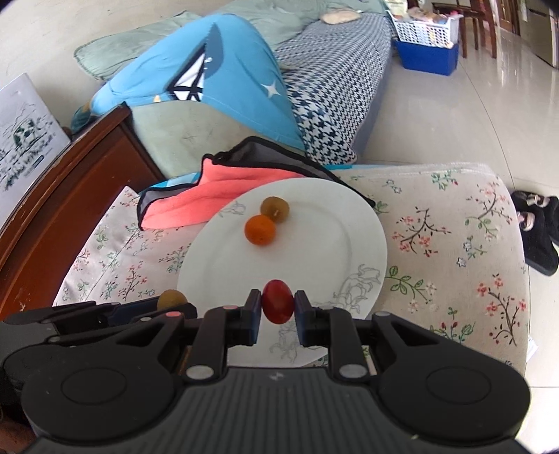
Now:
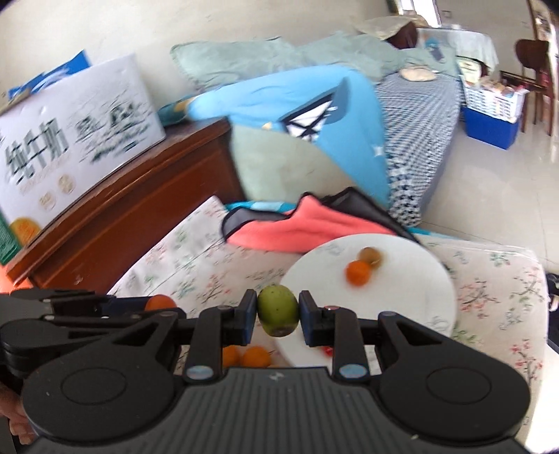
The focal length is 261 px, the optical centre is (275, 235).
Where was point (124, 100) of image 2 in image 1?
[23, 119]
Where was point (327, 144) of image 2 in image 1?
[214, 98]
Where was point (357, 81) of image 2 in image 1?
[229, 24]
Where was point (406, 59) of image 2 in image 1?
[327, 5]
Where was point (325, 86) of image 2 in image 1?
[197, 40]
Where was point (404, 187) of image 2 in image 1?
[321, 124]
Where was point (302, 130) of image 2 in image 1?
[188, 91]
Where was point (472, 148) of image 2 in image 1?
[412, 80]
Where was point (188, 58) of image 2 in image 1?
[90, 56]
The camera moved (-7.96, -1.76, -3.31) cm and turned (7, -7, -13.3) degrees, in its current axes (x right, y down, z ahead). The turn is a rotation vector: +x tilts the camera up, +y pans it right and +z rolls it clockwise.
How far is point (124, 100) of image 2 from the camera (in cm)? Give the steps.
Match in image 1: (23, 119)
Lens distortion: too large to triangulate
Depth by eye ≈ 37.0 cm
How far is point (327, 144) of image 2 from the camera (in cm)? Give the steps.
Match in image 1: (214, 98)
Lens distortion: too large to triangulate
Depth by eye ≈ 36.6 cm
